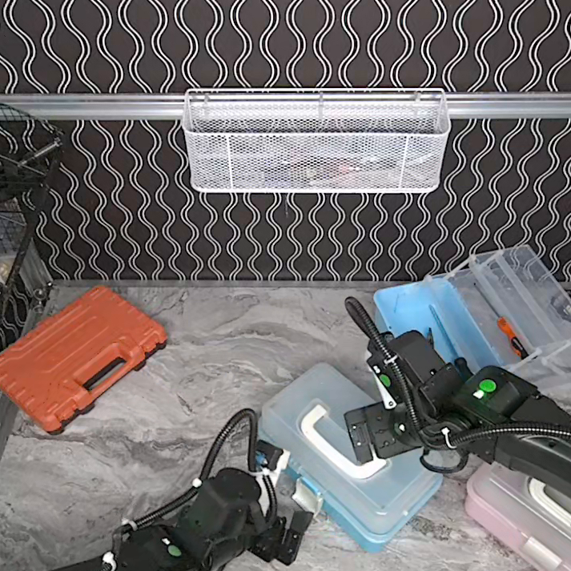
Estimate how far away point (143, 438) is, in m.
1.002
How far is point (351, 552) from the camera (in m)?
0.883
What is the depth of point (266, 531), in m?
0.764
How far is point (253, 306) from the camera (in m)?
1.195
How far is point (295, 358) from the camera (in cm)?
111.3
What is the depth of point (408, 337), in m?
0.613
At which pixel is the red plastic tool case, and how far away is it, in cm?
(72, 361), 104.0 cm
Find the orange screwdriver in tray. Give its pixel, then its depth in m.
(506, 327), 1.028 m
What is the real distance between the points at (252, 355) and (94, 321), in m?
0.296
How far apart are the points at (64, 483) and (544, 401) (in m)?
0.744
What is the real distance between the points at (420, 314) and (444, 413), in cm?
62.5
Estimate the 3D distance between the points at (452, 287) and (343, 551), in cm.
53.1
